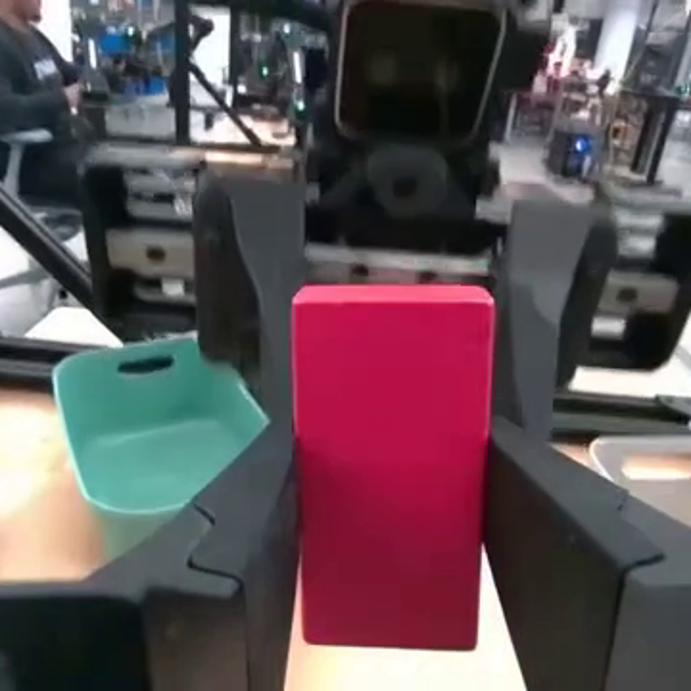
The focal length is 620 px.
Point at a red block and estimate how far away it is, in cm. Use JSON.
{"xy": [390, 342], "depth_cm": 8.8}
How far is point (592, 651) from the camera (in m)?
0.066
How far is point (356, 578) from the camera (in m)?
0.095
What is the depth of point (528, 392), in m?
0.127
